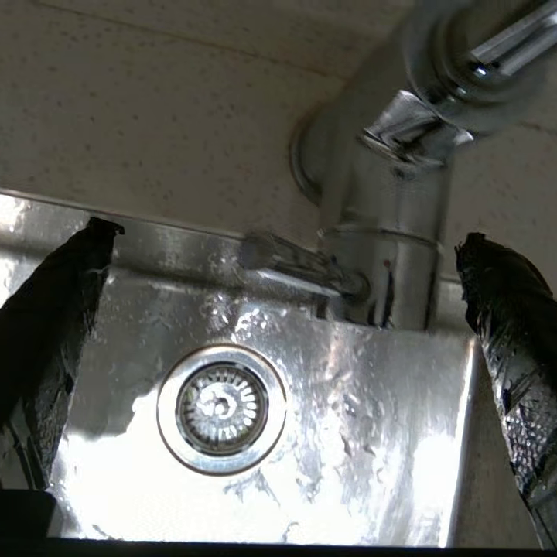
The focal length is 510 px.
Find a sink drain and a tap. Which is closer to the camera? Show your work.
Sink drain: at (222, 401), depth: about 44.9 cm
Tap: at (445, 83), depth: about 14.1 cm
Comparison: 14.1 < 44.9
Closer to the camera: tap
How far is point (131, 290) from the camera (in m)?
0.440
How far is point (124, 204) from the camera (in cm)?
24.5
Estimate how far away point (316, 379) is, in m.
0.456
